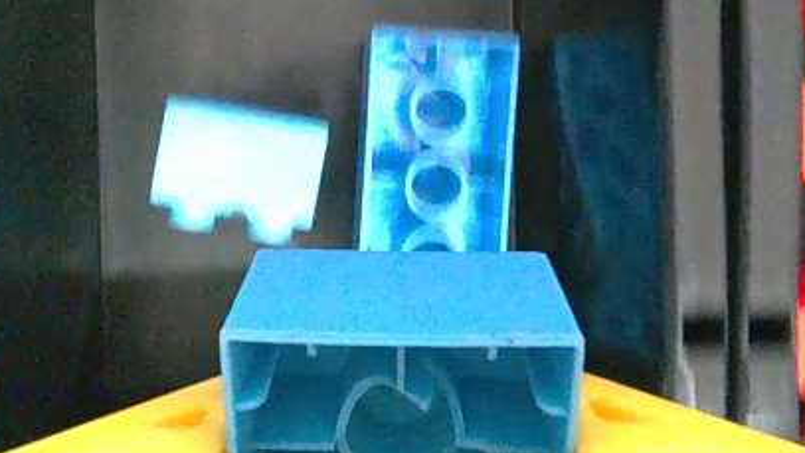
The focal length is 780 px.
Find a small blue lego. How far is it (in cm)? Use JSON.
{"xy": [228, 159], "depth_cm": 15.1}
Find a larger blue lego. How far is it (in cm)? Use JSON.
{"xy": [404, 386], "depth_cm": 7.8}
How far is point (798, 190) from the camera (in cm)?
11.5
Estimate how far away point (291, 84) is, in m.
0.182
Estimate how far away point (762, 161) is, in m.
0.114
